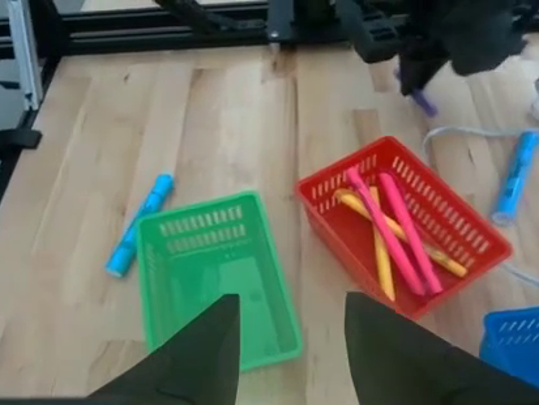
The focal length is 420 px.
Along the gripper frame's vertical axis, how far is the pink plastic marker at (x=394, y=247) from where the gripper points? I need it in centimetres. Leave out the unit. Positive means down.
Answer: 8.2
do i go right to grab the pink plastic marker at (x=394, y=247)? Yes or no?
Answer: yes
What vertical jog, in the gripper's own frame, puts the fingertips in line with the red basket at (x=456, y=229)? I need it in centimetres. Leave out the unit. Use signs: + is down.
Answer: 6.7
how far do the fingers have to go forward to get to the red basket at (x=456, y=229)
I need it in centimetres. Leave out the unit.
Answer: 25.5
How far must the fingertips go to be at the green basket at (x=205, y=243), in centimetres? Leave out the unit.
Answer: 30.7
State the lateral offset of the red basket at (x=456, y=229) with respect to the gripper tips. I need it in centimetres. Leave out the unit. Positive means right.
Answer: 16.6
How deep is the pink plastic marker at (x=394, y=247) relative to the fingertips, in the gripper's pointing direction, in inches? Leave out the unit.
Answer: 9.8
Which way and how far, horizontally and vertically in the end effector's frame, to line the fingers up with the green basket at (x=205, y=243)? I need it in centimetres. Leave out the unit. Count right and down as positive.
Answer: [-5.9, 9.3]
